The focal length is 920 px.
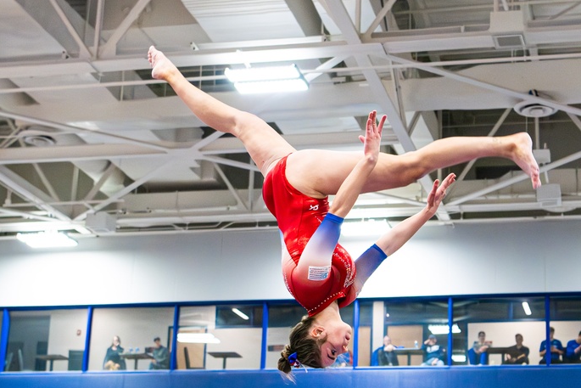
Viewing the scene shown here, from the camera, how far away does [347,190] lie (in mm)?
4742

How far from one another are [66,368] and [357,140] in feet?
31.4

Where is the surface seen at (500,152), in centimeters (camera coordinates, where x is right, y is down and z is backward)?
(114, -23, -497)

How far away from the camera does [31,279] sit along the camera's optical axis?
21146mm

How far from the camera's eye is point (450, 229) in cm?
1913

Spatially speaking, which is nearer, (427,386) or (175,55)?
(175,55)

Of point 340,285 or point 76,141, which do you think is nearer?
point 340,285

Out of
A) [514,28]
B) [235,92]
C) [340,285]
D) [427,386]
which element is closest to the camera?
[340,285]

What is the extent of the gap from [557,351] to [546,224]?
8.47 ft

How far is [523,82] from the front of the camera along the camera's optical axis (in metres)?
13.2

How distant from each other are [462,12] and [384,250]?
9535 mm

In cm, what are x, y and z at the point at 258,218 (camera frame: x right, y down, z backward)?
(-66, 50, -1885)

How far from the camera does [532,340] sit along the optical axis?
18.3 meters

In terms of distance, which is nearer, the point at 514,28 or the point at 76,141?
the point at 514,28

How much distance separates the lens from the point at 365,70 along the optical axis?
12158mm

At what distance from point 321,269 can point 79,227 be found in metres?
15.5

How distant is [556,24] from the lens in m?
11.3

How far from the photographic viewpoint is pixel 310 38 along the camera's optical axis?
11.9 meters

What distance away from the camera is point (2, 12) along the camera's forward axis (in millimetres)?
12003

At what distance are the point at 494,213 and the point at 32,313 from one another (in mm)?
10690

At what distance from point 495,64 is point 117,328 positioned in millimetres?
12328

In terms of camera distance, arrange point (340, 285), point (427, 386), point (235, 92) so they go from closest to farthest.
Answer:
point (340, 285), point (235, 92), point (427, 386)

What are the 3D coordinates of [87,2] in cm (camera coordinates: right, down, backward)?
(-295, -278, -1371)
